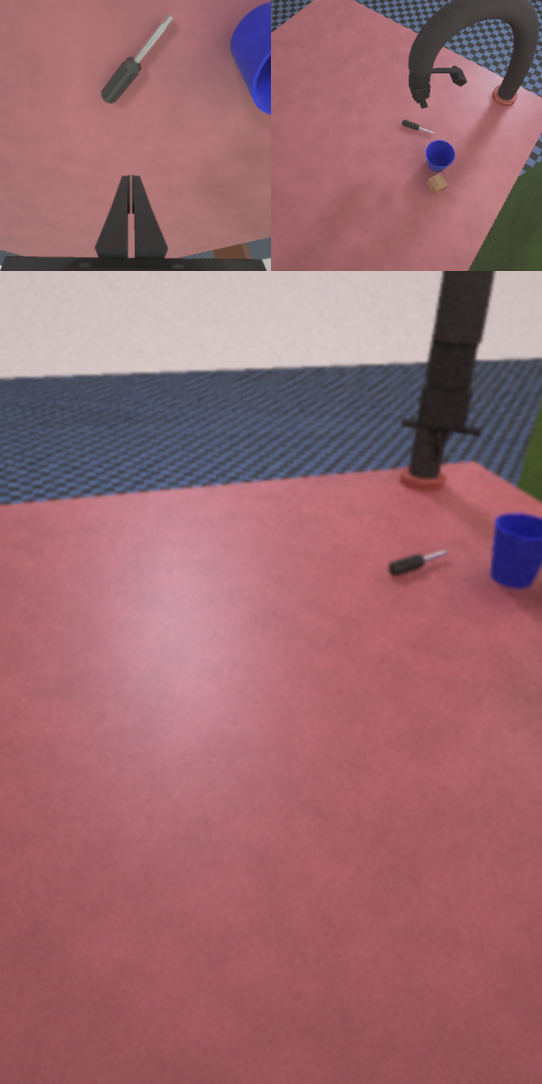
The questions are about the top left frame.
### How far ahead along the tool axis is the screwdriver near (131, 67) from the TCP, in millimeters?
Approximately 147mm

